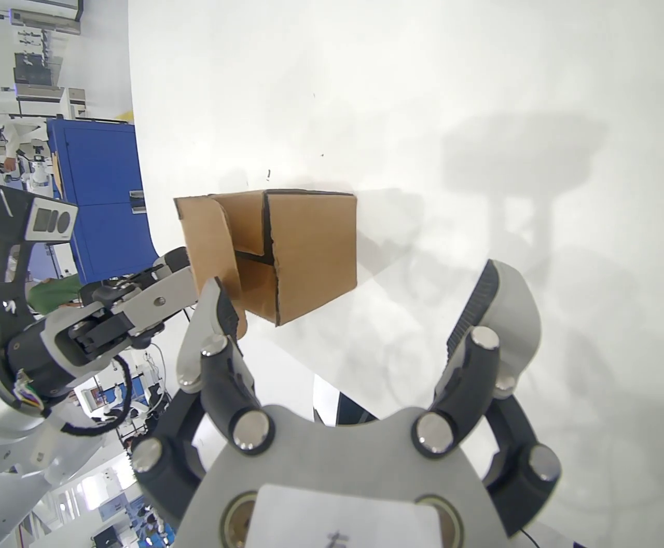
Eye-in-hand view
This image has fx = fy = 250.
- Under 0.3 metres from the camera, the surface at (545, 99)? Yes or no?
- Yes.
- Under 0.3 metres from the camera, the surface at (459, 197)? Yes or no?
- Yes.
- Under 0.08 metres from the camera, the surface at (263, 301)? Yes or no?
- No.
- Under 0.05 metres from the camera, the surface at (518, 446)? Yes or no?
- No.
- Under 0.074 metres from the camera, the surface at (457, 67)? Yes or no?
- No.
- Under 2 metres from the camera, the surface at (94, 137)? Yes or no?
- Yes.
